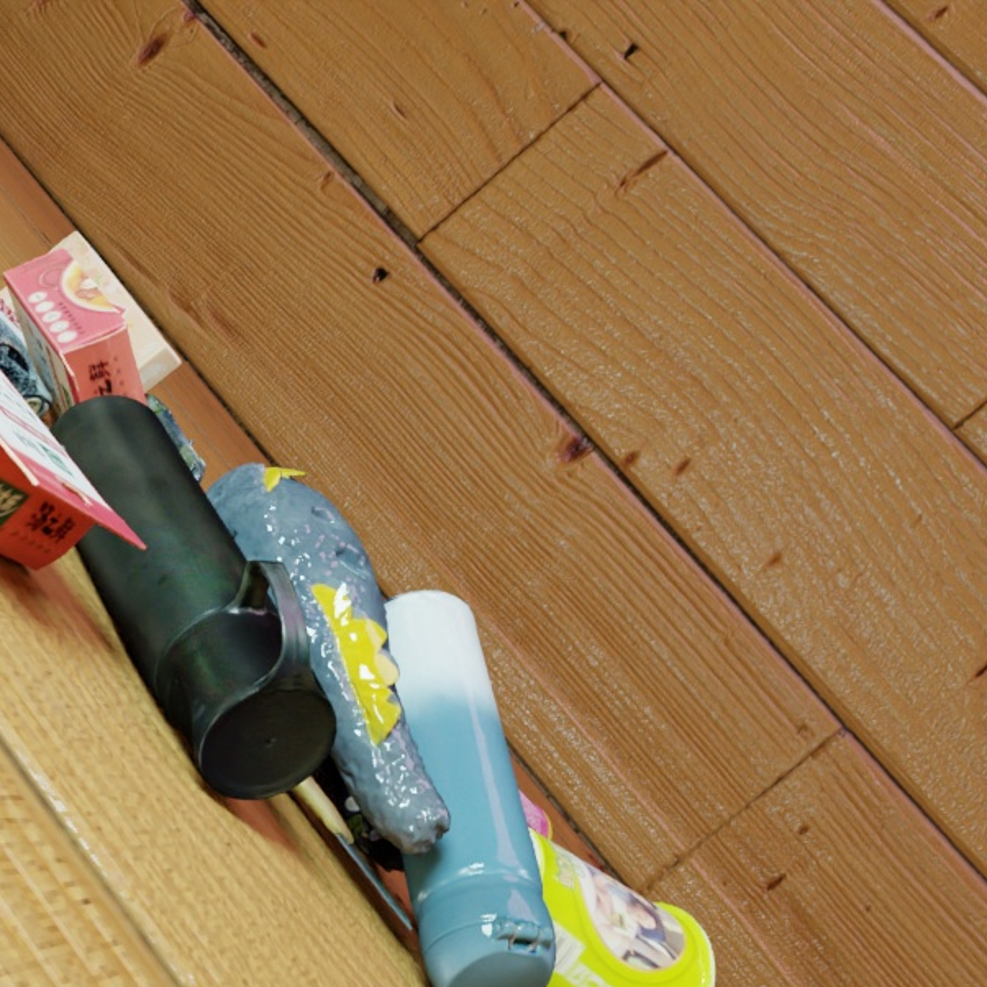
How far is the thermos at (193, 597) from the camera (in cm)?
68.1
